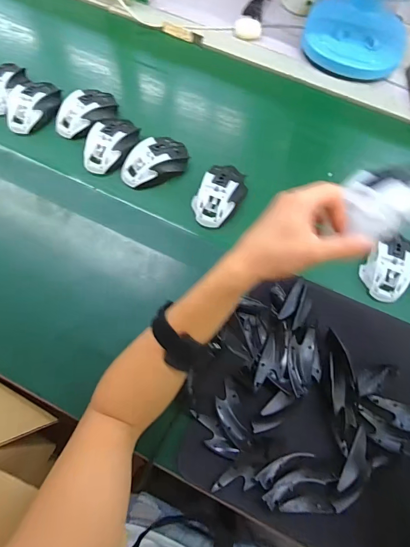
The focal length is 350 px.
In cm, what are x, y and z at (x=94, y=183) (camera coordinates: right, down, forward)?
(-18.0, -14.6, 57.4)

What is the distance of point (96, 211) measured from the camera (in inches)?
22.29

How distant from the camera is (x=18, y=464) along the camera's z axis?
1.267 feet

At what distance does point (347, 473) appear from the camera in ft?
1.351

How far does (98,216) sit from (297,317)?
0.346 metres

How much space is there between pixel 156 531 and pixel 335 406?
0.950 ft

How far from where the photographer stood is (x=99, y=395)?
37.1cm

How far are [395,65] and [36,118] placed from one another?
0.672 meters

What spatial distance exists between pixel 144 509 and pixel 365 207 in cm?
48.7

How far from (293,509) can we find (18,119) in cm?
70.7

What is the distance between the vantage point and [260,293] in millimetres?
494

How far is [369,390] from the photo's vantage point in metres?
0.442

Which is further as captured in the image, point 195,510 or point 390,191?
point 195,510

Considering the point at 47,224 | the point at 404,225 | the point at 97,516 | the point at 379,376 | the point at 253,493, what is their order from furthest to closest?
the point at 47,224 > the point at 379,376 > the point at 253,493 > the point at 404,225 > the point at 97,516

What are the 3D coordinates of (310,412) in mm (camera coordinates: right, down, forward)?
(133, 175, 444)

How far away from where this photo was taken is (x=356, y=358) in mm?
467

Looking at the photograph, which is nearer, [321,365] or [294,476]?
[294,476]

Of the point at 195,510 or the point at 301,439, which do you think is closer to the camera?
the point at 301,439

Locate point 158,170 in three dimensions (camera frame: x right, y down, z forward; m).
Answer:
(-0.074, -0.164, 0.562)

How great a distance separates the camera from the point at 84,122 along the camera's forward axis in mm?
596

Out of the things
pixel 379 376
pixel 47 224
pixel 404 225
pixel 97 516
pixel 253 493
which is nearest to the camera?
pixel 97 516

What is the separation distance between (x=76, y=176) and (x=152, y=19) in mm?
426

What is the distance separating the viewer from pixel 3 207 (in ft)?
1.807
